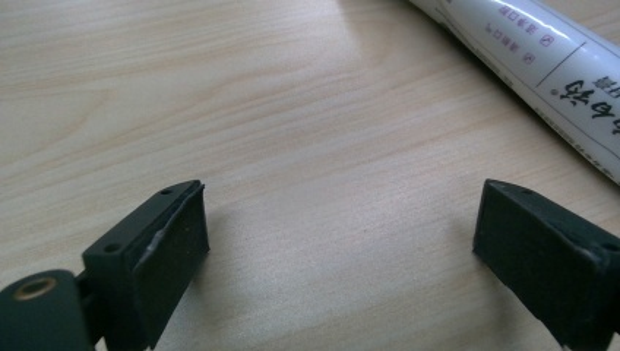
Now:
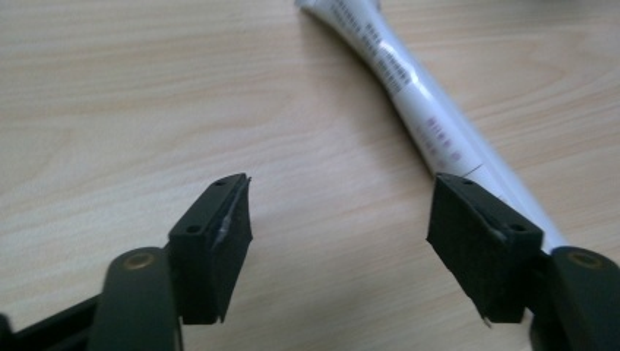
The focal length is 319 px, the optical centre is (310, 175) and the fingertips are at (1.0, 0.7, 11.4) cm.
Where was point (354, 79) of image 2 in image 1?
[401, 20]
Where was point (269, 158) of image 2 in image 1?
[307, 100]
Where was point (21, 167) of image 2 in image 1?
[57, 127]
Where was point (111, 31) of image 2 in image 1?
[151, 7]
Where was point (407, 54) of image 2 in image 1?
out of view
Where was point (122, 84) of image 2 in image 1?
[159, 47]
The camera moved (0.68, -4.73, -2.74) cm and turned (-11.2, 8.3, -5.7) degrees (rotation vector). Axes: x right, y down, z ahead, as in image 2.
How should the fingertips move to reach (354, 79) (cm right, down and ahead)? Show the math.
Match in image 1: (401, 20)
Lens distortion: small
With the camera's turn undone = (401, 20) rotated by (11.2, -8.3, 5.7) degrees = (380, -50)
Disparity in y = -50 - 79 = -129 px
Pixels from centre = -50 - 175 = -225 px
Depth = (focal length * move down - pixels from centre * move ahead) / disparity = (319 * (-4.73) - (-225) * (-2.74)) / (-129) = (-1508.87 - 616.5) / (-129) = -2125.37 / (-129) = 16.5 cm
Right of the camera = (x - centre x) * depth / focal length = (354 - 310) * 16.5 / 319 = 2.3 cm
Down from the camera = (y - centre y) * depth / focal length = (79 - 175) * 16.5 / 319 = -5.0 cm
Offset = (right, down, depth) - fingertips = (2.3, -5.0, 16.5) - (1.0, 0.7, 11.4) = (1.3, -5.7, 5.1) cm
Is that point where the fingertips would close? no
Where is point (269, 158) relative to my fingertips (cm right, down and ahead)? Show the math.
Match in image 1: (307, 100)
Lens distortion: small
With the camera's turn undone = (307, 100) rotated by (11.2, -8.3, 5.7) degrees = (270, 27)
Disparity in y = 27 - 158 = -131 px
Pixels from centre = 27 - 175 = -148 px
Depth = (focal length * move down - pixels from centre * move ahead) / disparity = (319 * (-4.73) - (-148) * (-2.74)) / (-131) = (-1508.87 - 405.52) / (-131) = -1914.39 / (-131) = 14.6 cm
Right of the camera = (x - centre x) * depth / focal length = (269 - 310) * 14.6 / 319 = -1.9 cm
Down from the camera = (y - centre y) * depth / focal length = (158 - 175) * 14.6 / 319 = -0.8 cm
Offset = (right, down, depth) - fingertips = (-1.9, -0.8, 14.6) - (1.0, 0.7, 11.4) = (-2.9, -1.5, 3.2) cm
Is that point where the fingertips would close? no
